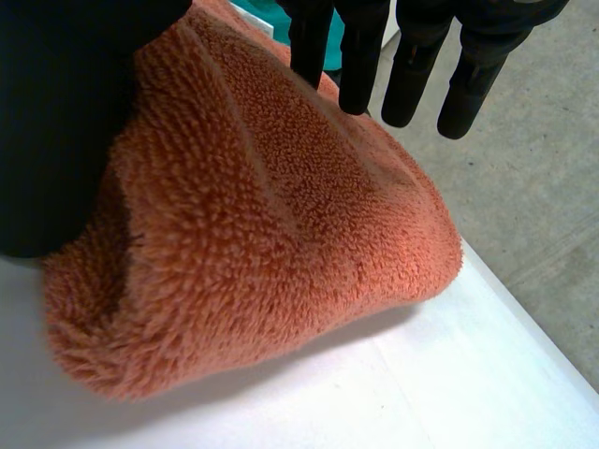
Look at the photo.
The range from the camera to the surface at x=546, y=388 is 31 centimeters.
Between the surface at x=564, y=401 and the surface at x=509, y=378, the nearer to the camera turns out to be the surface at x=509, y=378.
The scene depth at the surface at x=512, y=325 is 39 centimeters.
Seen from the camera, the surface at x=590, y=289 lies at a depth of 54 centimeters.
